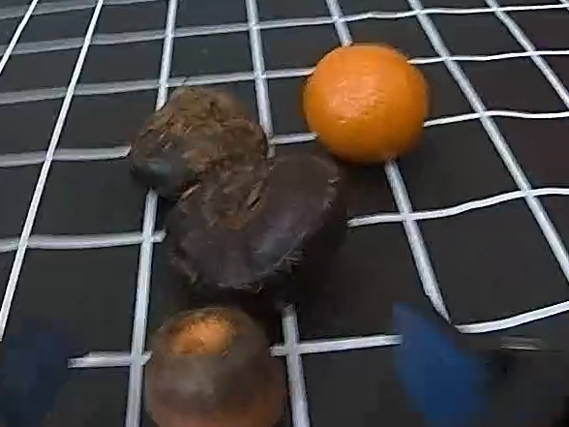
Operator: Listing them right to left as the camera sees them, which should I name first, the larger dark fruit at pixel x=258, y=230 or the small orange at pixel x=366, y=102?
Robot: The small orange
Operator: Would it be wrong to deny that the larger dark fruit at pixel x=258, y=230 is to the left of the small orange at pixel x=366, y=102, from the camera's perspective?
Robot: Yes
